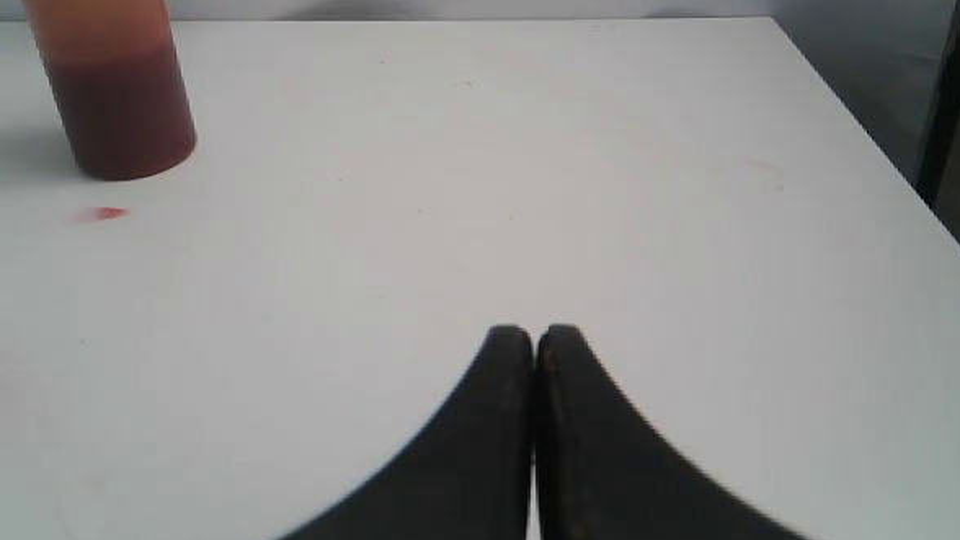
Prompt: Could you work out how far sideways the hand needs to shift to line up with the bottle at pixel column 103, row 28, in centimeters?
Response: 20.4 cm to the left

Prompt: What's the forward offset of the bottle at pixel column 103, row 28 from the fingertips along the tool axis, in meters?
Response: 0.306 m

